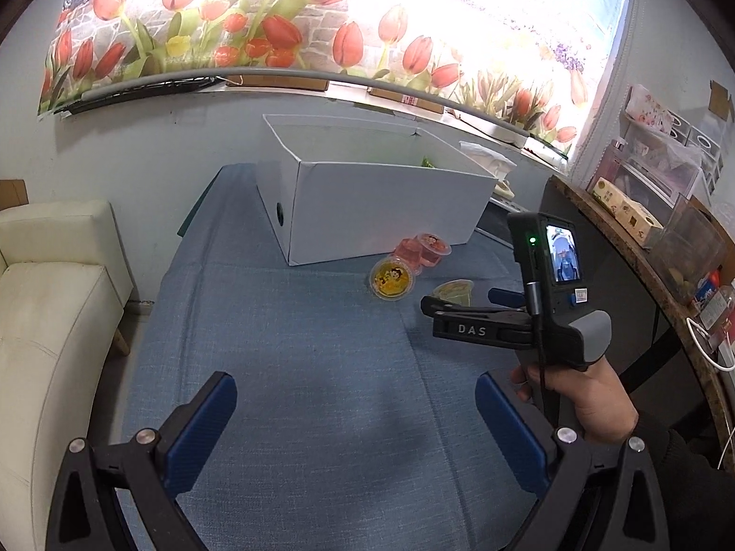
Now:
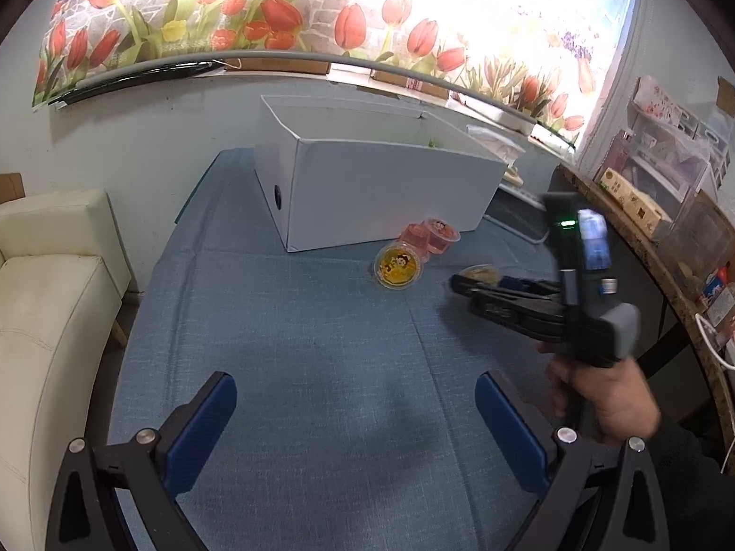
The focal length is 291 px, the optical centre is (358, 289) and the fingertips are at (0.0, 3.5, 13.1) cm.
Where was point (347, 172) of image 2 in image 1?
[344, 192]
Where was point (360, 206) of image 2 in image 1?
[356, 223]
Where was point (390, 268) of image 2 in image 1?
[385, 281]
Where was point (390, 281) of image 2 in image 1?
[384, 292]
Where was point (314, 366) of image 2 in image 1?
[314, 371]
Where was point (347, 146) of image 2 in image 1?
[345, 167]
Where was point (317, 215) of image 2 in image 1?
[317, 231]
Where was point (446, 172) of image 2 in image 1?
[437, 190]
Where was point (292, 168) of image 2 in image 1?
[293, 188]
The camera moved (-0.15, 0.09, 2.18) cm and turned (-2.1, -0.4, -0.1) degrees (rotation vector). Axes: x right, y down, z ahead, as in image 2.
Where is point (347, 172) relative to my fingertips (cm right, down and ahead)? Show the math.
In image 1: (344, 192)
Lens distortion: small
With the camera's turn undone = (344, 192) rotated by (2.1, 0.4, 0.1) degrees = (346, 180)
Disparity in y = 180 - 172 = 8 px, too small to triangulate
Depth by eye ~ 24.6 cm
Right of the camera ~ -1.0 cm
Down from the camera ~ -10.5 cm
From the fingertips = (right, down, depth) - fingertips = (-1.0, -10.5, 24.6) - (0.0, 3.5, 13.1) = (-1.0, -14.0, 11.5) cm
Would closing now pinch that exact spot? no
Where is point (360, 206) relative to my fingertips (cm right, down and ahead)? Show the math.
In image 1: (356, 223)
Lens distortion: small
With the camera's turn undone = (356, 223) rotated by (2.1, 0.4, 0.1) degrees = (358, 212)
Disparity in y = 212 - 206 = 6 px, too small to triangulate
Depth by eye ~ 28.3 cm
Right of the camera ~ 0.2 cm
Down from the camera ~ -8.3 cm
From the fingertips = (right, down, depth) - fingertips = (0.2, -8.3, 28.3) - (0.0, 3.5, 13.1) = (0.2, -11.8, 15.2) cm
Would closing now pinch that exact spot? no
